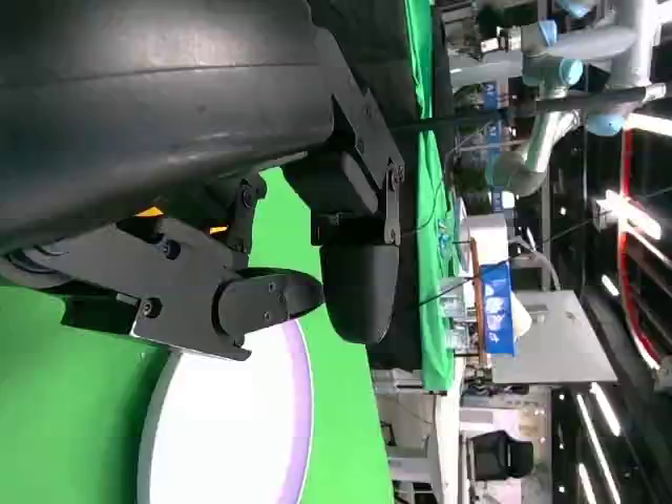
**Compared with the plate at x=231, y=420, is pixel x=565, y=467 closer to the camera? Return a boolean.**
false

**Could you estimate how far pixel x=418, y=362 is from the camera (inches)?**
approx. 41.4 inches

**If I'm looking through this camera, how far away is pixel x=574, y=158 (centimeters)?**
approx. 553.0 centimeters

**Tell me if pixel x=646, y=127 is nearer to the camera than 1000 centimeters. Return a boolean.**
true

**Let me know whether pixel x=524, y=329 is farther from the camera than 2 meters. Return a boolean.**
false

